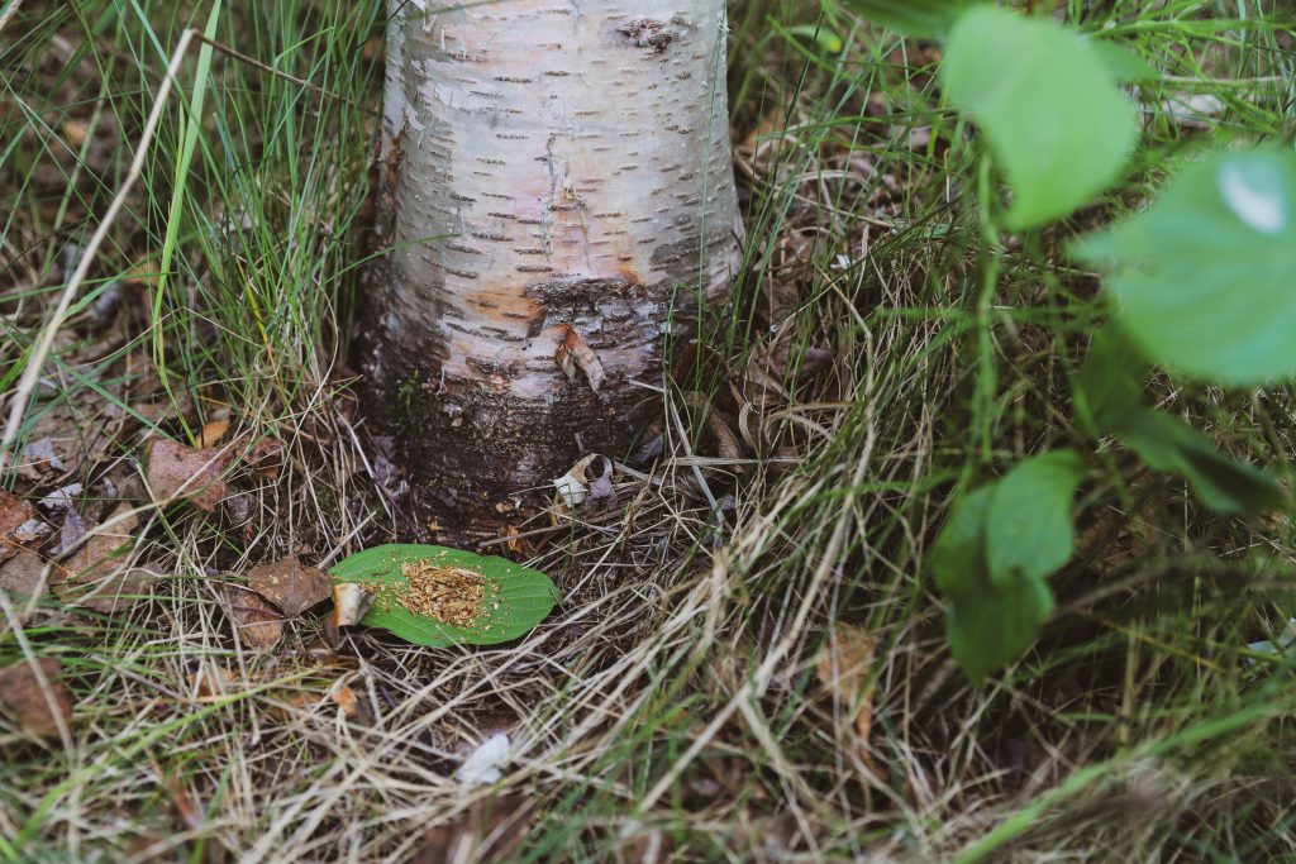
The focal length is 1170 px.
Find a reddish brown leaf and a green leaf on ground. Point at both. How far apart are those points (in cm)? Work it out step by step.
Reddish brown leaf: pixel (104, 569), depth ≈ 61.3 cm
Green leaf on ground: pixel (498, 606), depth ≈ 62.9 cm
Difference across the image ≈ 20.5 cm
Depth difference = 62.9 - 61.3 = 1.6 cm
Distance = √(difference across the image² + depth difference²) = √(20.5² + 1.6²) = 20.6 cm
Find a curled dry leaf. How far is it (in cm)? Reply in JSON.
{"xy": [849, 678], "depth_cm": 53.3}
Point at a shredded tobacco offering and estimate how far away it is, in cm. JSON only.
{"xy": [443, 592], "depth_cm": 63.1}
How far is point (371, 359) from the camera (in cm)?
72.3
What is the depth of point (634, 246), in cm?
64.2
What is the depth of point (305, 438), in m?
0.705
